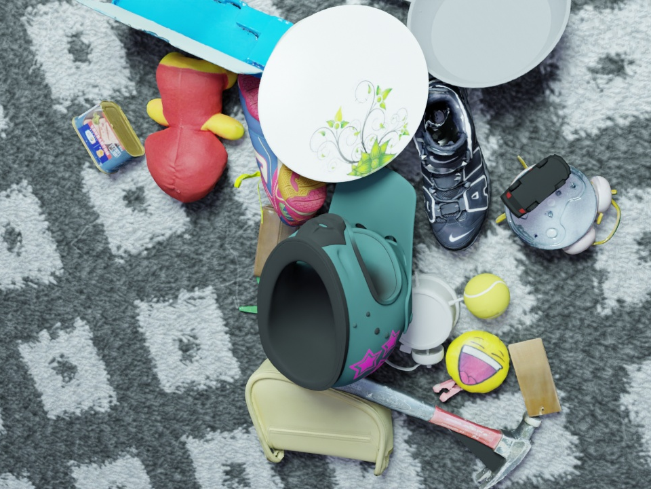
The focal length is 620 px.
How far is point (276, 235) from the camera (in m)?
0.940
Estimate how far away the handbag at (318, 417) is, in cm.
98.4
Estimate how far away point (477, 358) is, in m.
0.905
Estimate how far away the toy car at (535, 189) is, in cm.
79.8
